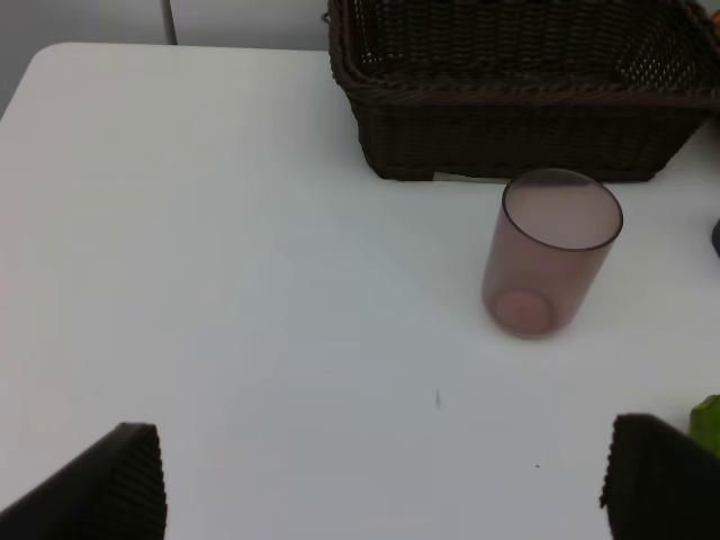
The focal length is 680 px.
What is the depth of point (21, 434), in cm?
38.5
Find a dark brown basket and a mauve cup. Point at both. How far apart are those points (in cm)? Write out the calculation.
Dark brown basket: at (501, 89), depth ≈ 45.9 cm
Mauve cup: at (558, 225), depth ≈ 42.4 cm
Difference in the image plane ≈ 9.8 cm
Depth difference = 45.9 − 42.4 = 3.5 cm
Distance = √(difference in the image plane² + depth difference²) = √(9.8² + 3.5²) = 10.4 cm
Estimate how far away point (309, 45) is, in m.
0.683
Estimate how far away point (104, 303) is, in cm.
44.7
